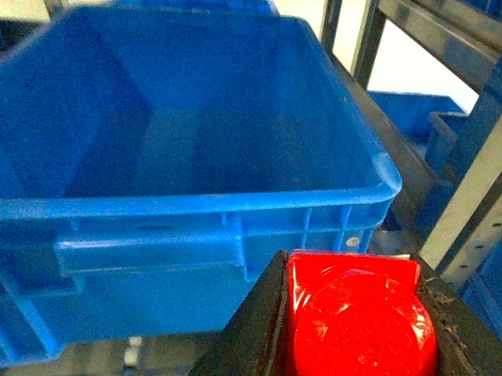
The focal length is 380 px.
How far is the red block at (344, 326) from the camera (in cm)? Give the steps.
Real size ≈ 2.8 cm
Opposite edges: (288, 325), (433, 329)
Size in pixels = √((433 - 288)² + (329 - 325)²) = 145 px
Depth = focal length × real size / size in pixels = 380 × 2.8 / 145 = 7.3 cm
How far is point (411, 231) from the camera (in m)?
0.484
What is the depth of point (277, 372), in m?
0.065
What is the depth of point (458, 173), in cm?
38.9
